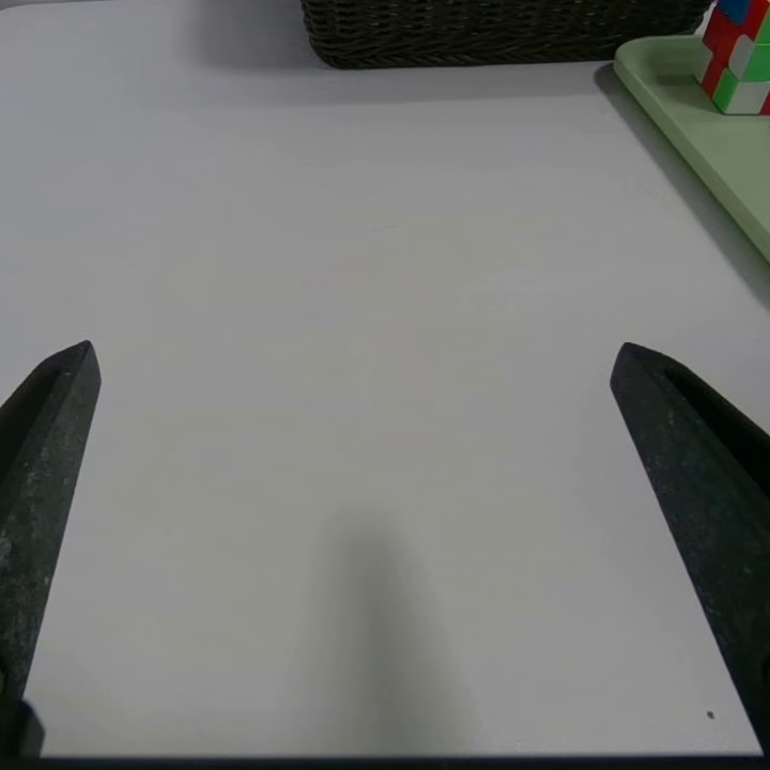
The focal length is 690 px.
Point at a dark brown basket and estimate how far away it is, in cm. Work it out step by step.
Position in the image: (369, 33)
Opposite edges: (309, 34), (661, 34)
Size in the image = 661 − 309 = 352 px
Actual size ≈ 21.1 cm
Depth = focal length × actual size / size in the image = 690 × 21.1 / 352 = 41.4 cm
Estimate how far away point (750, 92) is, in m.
0.354
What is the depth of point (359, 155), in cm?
35.6
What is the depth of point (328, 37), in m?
0.416
